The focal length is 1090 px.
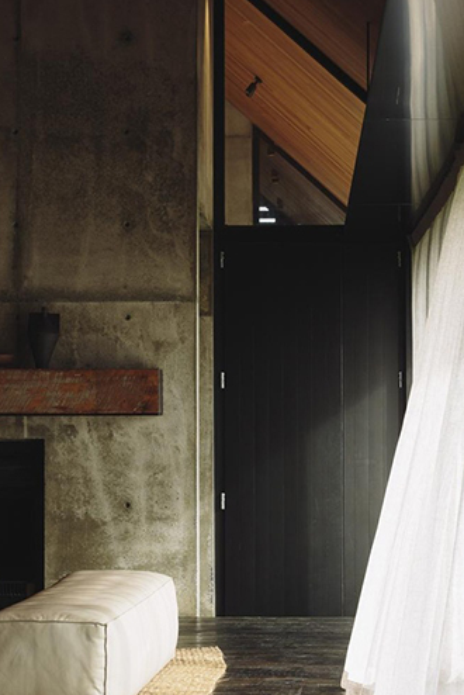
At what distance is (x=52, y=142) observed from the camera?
6916mm

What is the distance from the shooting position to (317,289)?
714cm

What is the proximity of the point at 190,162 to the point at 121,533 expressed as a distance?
232 centimetres

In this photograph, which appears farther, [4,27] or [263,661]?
[4,27]

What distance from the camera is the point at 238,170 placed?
8.01 meters

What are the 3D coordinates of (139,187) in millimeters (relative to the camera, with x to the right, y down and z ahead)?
(-561, -974, 6840)

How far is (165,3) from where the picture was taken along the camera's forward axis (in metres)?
6.96

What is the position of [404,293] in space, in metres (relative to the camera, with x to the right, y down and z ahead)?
(1.13, -0.35, 7.09)

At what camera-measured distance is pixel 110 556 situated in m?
6.57

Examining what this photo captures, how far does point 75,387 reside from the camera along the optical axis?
6.55 meters

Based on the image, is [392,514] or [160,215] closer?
[392,514]

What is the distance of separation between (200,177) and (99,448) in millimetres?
1801

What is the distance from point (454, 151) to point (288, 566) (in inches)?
129

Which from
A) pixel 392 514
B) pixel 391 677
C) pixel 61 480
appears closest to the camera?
pixel 391 677

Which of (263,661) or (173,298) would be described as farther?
(173,298)

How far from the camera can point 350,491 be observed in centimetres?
702

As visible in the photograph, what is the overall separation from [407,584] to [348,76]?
382 centimetres

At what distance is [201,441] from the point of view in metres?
7.02

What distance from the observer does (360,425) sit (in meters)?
7.06

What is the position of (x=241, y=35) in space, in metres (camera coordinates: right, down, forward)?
(0.07, -2.22, 8.02)

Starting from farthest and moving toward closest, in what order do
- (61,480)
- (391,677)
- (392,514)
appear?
(61,480), (392,514), (391,677)

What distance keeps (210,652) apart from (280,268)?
268 centimetres

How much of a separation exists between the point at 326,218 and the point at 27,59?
2.21 m
